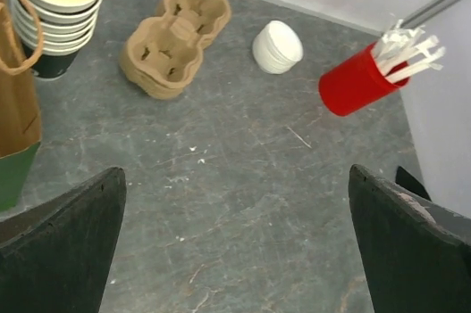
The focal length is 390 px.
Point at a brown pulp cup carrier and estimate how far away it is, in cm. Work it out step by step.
Pixel: (162, 54)
Endpoints: (150, 17), (202, 56)
Apparent size = √((202 - 150)² + (56 - 17)²) = 65 px
Actual size ≈ 9.6 cm
Depth = focal length × actual size / apparent size = 390 × 9.6 / 65 = 57.6 cm
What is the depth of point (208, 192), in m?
0.617
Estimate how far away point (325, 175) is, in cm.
76.0
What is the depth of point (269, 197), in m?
0.672
